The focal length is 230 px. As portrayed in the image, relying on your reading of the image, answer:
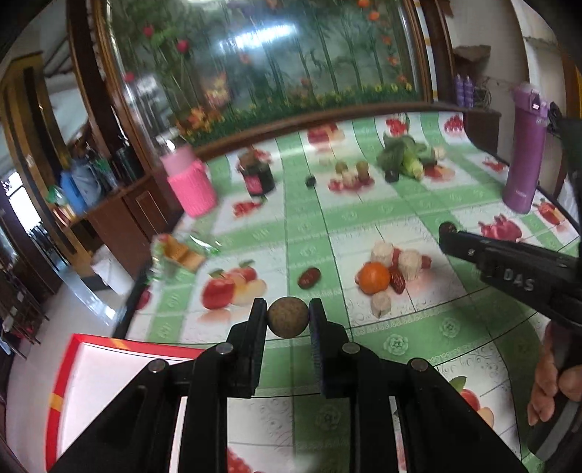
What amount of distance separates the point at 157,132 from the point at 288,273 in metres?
1.356

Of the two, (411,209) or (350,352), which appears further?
(411,209)

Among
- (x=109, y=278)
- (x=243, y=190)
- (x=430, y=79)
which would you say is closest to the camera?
(x=243, y=190)

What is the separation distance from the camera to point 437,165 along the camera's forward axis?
1.316 ft

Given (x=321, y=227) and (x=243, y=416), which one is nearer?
(x=243, y=416)

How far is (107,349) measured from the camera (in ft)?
0.675

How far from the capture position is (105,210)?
1.097 metres

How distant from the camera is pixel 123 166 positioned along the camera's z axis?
1064 millimetres

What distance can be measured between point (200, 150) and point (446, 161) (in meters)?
1.167

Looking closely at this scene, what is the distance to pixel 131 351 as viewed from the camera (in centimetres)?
19.8

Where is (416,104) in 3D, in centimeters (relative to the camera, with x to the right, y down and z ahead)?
(75.5, -80.3, 105.4)

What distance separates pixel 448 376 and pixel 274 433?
5.95 inches

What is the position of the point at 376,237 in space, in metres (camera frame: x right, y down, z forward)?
(0.110, 0.001, 0.281)

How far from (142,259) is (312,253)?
1549mm

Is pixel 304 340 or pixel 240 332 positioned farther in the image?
pixel 304 340

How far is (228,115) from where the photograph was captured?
1.125m

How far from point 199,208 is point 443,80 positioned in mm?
1668

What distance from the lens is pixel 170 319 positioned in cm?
25.4

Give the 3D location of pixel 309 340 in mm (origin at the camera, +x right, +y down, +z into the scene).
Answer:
(17, 98, 198)

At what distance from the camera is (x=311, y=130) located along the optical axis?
0.516 meters

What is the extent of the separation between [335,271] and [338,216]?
10.6 centimetres

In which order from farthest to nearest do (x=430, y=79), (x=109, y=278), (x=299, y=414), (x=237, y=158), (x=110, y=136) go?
1. (x=109, y=278)
2. (x=110, y=136)
3. (x=430, y=79)
4. (x=237, y=158)
5. (x=299, y=414)

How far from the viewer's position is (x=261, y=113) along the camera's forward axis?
3.782 feet
